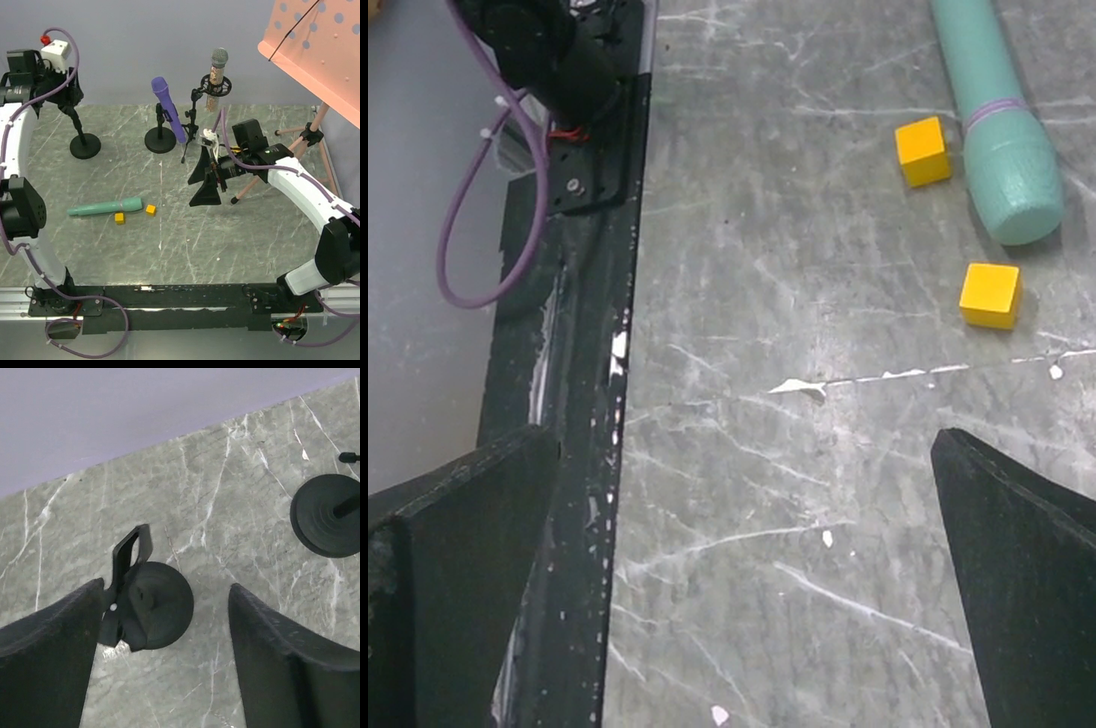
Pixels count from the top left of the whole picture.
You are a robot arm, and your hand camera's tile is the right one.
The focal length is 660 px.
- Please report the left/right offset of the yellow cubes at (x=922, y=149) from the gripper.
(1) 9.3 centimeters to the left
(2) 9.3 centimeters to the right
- 2
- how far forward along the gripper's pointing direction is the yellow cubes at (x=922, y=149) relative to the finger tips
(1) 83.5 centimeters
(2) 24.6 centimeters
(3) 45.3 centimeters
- 2
